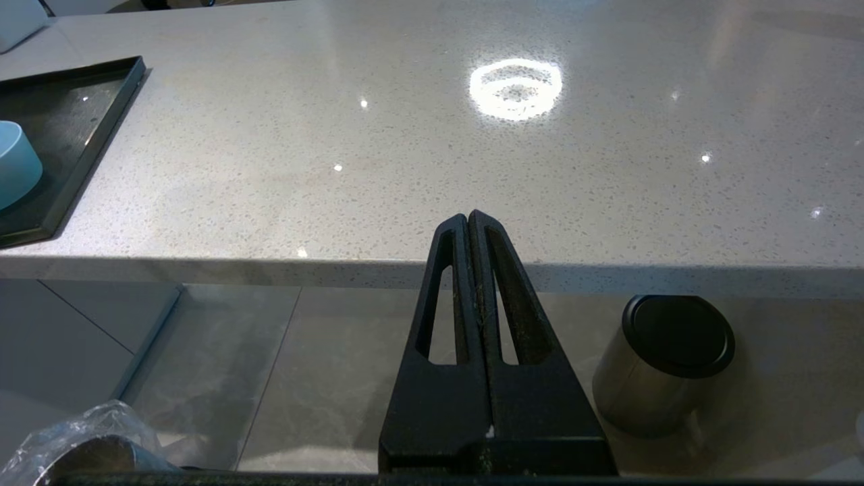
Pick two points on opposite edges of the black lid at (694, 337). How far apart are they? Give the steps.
True size ≈ 19.8 cm
Edge pixels: (626, 337), (733, 337)
Size in the image = 733 - 626 = 107 px
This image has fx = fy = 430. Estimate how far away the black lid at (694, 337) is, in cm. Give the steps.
Distance = focal length * true size / size in the image = 430 * 19.8 / 107 = 79.6 cm
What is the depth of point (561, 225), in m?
0.343
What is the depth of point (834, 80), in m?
0.437
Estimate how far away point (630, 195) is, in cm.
35.9
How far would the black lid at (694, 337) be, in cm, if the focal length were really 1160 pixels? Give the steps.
Distance = focal length * true size / size in the image = 1160 * 19.8 / 107 = 214.7 cm
